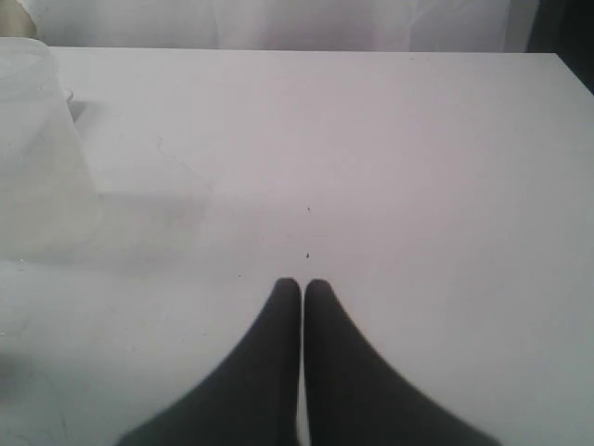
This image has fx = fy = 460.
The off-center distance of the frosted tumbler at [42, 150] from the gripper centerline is 17 cm left.
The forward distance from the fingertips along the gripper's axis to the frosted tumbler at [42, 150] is 20 cm.
